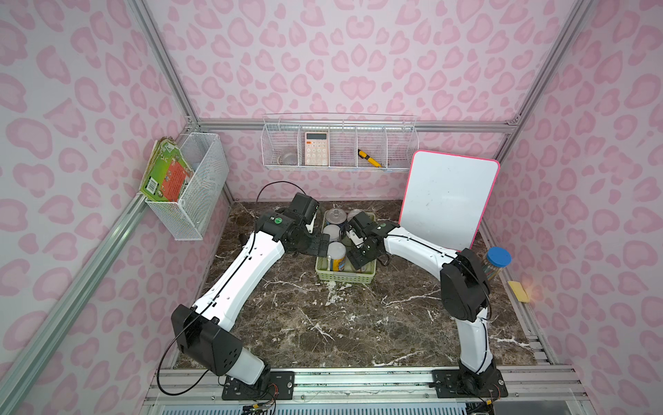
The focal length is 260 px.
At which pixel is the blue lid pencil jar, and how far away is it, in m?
(498, 258), 0.796 m
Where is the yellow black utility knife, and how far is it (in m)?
(362, 155), 1.007 m
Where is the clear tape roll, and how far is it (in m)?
(290, 159), 0.988 m
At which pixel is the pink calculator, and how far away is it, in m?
(316, 142), 0.963 m
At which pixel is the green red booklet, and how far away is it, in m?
(167, 172), 0.744 m
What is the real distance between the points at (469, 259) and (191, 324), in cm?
52.3
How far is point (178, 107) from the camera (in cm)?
88.6
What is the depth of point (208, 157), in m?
0.822
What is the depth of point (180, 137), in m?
0.883
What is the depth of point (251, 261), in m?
0.477
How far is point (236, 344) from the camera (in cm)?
46.1
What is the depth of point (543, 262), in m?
0.894
